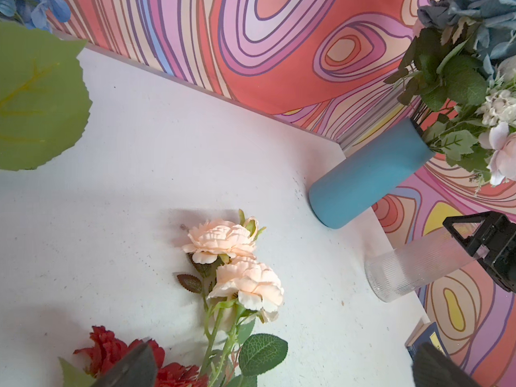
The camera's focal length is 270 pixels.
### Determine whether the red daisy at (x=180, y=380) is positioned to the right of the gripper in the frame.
no

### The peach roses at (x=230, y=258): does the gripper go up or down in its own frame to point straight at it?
down

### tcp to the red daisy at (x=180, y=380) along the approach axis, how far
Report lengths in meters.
0.05 meters

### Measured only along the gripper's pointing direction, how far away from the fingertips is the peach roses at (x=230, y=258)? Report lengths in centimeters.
15 centimeters

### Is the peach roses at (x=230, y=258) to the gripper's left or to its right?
left

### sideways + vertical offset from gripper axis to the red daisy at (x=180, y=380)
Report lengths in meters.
0.07 meters to the left / 0.08 meters down

